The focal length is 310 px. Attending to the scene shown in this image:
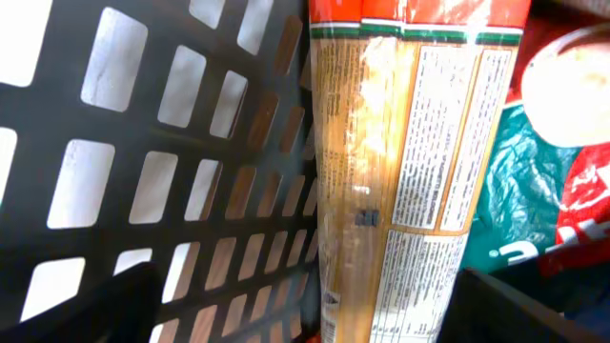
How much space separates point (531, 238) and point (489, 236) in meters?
0.018

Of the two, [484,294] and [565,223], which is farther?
[565,223]

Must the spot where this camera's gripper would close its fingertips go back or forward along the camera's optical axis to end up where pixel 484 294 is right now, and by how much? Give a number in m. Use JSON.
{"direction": "back", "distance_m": 0.018}

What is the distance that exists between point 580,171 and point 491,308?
0.096m

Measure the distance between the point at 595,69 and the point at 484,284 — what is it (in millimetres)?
106

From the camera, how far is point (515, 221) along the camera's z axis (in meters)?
0.140

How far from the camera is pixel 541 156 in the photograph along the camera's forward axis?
0.433 feet

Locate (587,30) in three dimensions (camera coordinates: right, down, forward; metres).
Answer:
(0.111, -0.056, 0.121)

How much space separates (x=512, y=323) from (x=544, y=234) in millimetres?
97

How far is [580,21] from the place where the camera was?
0.401ft

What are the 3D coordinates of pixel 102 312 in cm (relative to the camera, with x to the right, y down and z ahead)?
(-4.8, 3.3, 7.2)

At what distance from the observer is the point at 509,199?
0.138 meters

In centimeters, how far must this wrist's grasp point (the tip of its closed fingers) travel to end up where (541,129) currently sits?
11.8

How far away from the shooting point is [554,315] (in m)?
0.063

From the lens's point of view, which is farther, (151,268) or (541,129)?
(541,129)

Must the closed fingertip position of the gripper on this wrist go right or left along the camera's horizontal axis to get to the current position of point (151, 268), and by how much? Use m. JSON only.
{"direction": "left", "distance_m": 0.046}

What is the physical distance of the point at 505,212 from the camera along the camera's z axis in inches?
5.49

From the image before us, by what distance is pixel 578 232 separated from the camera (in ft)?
0.452

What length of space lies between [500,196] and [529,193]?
0.039 feet

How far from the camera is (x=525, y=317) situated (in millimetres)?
63

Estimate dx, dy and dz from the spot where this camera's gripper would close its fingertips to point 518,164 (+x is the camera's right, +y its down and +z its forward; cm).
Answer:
(9.3, -3.7, 3.9)

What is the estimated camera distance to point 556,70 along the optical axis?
12.5 cm

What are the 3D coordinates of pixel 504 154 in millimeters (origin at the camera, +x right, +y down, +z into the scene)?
(86, -7, 134)

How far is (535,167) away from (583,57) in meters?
0.046

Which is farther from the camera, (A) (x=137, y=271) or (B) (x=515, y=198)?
(B) (x=515, y=198)
